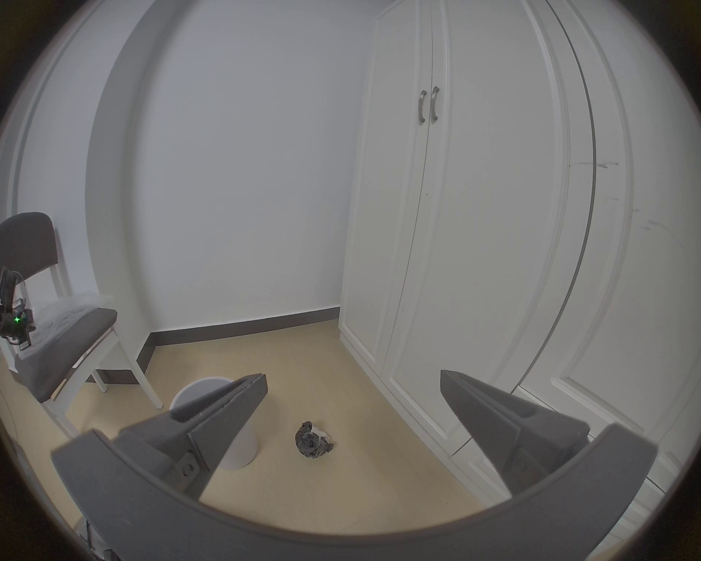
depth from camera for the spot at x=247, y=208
~30.5 in.

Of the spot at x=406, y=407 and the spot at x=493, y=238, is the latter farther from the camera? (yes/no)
No.

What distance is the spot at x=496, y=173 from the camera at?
~11.6 in.

